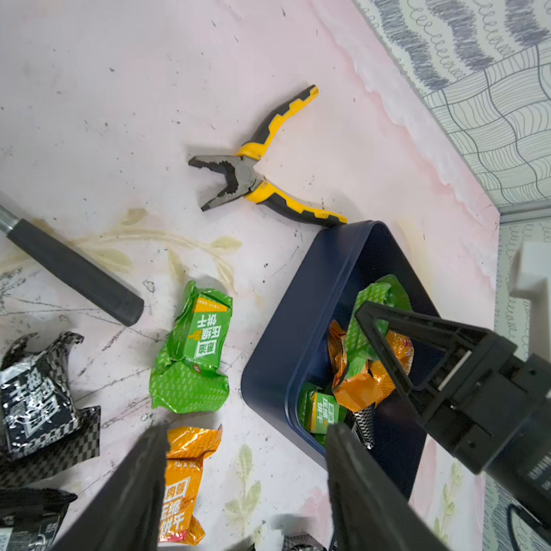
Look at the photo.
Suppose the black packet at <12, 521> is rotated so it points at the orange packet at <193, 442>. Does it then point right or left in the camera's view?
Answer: right
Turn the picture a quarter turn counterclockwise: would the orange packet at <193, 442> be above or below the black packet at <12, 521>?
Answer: above
